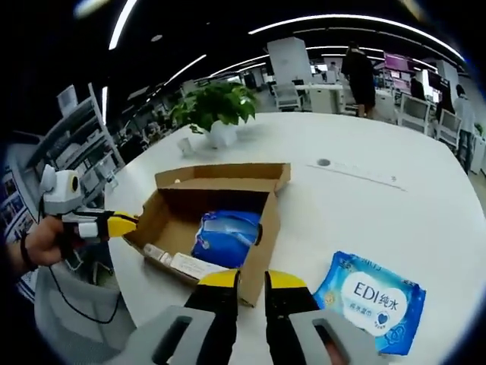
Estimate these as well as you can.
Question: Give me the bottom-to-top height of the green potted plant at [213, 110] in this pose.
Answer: 264 millimetres.

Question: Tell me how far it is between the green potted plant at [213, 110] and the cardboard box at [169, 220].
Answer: 431 millimetres.

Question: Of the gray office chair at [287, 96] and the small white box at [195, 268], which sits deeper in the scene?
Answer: The gray office chair.

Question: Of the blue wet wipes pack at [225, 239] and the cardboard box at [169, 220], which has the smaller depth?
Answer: The blue wet wipes pack.

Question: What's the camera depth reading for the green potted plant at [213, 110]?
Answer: 546 millimetres.

